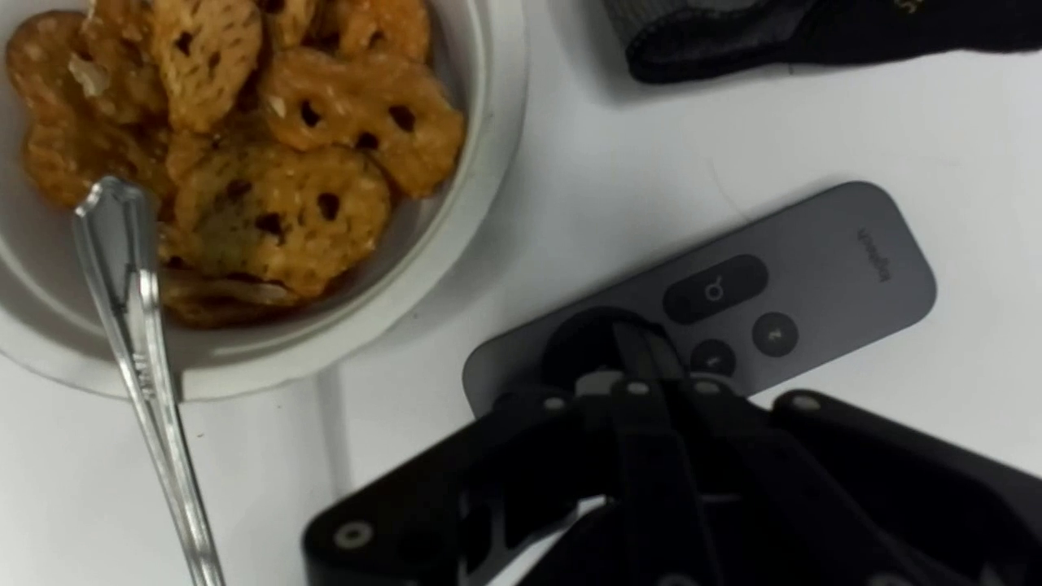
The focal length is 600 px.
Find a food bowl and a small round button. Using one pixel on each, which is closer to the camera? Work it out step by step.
Food bowl: pixel (237, 360), depth ≈ 13.3 cm
Small round button: pixel (776, 334), depth ≈ 17.7 cm
Depths: 13.3 < 17.7
Answer: food bowl
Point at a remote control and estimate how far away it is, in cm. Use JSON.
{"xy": [783, 295], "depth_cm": 17.8}
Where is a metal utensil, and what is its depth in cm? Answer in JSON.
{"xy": [114, 225], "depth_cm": 12.7}
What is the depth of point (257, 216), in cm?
16.3
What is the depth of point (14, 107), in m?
0.16
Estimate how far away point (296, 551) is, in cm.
8.0
